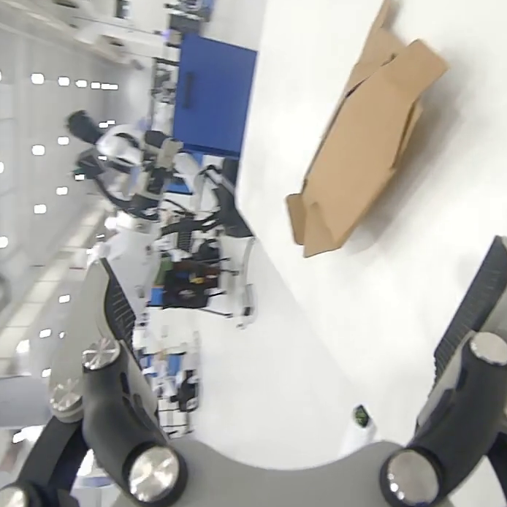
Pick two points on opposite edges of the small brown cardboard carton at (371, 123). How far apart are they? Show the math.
Real size ~ 16.3 cm
Endpoints: (306, 256), (411, 42)
Size in pixels = sqrt((411 - 306)**2 + (256 - 42)**2) = 238 px
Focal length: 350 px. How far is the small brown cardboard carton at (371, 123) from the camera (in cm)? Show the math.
Depth = focal length * real size / size in pixels = 350 * 16.3 / 238 = 24.0 cm
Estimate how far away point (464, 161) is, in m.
0.196
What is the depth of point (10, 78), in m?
5.319
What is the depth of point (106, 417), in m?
0.070
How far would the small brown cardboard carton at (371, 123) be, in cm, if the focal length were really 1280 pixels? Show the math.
Depth = focal length * real size / size in pixels = 1280 * 16.3 / 238 = 87.7 cm
